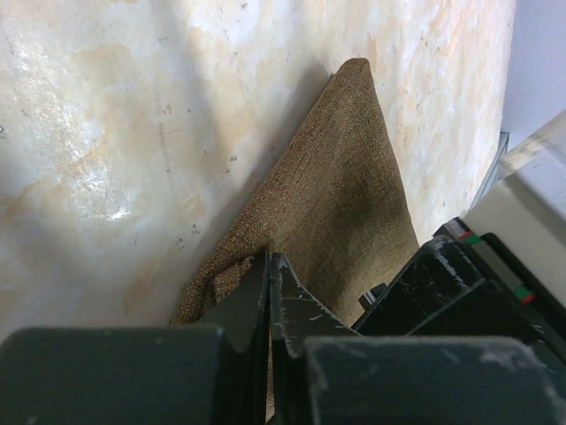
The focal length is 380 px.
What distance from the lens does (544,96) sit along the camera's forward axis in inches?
23.50

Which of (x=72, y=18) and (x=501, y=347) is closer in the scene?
(x=501, y=347)

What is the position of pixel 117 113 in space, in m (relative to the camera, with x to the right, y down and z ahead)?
(-0.042, -0.025, 0.095)

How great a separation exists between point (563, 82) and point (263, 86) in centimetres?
62.2

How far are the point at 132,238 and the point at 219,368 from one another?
0.08 meters

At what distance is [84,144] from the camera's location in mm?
90

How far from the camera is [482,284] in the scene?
0.433ft

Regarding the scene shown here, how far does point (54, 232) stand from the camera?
0.290 ft

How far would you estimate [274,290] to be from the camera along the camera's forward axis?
10.4 cm

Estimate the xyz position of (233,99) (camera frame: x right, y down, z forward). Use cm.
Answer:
(-1.7, -3.8, 12.7)

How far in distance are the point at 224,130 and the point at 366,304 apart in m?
0.14

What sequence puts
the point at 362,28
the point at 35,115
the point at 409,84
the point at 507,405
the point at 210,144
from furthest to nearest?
the point at 409,84 → the point at 362,28 → the point at 210,144 → the point at 35,115 → the point at 507,405

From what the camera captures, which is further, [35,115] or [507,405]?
[35,115]

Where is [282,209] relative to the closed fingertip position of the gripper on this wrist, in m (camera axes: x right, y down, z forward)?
(0.005, -0.021, 0.006)

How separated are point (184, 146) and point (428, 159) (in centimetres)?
25.9

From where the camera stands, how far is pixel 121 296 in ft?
0.35

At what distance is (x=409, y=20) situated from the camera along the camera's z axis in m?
0.23

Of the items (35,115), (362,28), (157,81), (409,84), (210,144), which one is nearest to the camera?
(35,115)

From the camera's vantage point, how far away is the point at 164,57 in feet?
0.34

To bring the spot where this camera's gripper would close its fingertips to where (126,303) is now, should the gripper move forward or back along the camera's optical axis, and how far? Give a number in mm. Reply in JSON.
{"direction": "back", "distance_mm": 40}

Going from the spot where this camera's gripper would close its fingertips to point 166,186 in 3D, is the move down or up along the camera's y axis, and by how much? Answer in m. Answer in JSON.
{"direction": "up", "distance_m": 0.027}

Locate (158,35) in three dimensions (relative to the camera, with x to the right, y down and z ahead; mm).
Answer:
(-33, -47, 100)

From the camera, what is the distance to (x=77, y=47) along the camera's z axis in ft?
0.28

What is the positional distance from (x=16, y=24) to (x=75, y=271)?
0.06 m

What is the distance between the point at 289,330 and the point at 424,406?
4.8cm

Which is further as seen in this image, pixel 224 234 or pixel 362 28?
pixel 362 28

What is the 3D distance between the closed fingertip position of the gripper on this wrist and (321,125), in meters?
0.06
